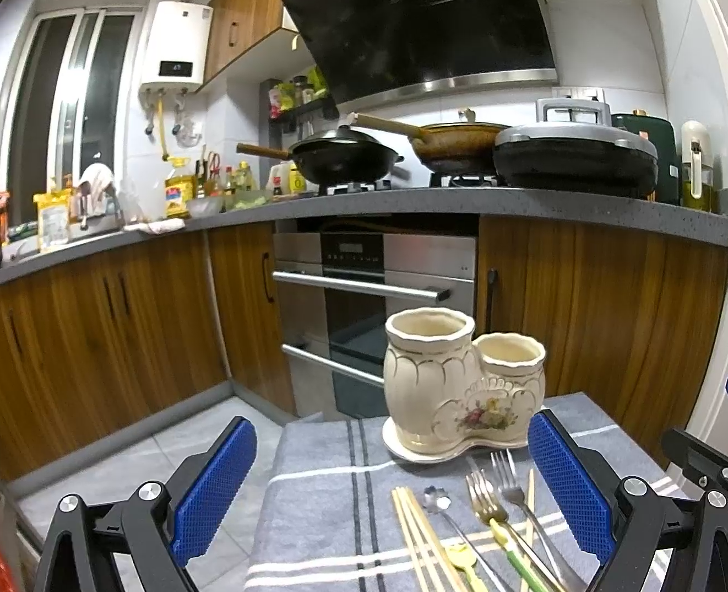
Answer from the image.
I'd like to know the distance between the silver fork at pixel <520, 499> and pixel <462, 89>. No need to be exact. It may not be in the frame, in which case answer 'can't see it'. 1.20 metres
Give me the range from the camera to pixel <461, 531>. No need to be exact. 0.23 metres
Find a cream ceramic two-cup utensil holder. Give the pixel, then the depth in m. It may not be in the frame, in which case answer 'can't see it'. <462, 386>, 0.29 metres
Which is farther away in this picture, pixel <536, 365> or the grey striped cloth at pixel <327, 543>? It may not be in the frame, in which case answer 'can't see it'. pixel <536, 365>
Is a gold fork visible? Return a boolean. true
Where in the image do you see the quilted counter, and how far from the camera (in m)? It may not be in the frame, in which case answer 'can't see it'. can't see it
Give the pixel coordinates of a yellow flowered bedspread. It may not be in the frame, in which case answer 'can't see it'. can't see it
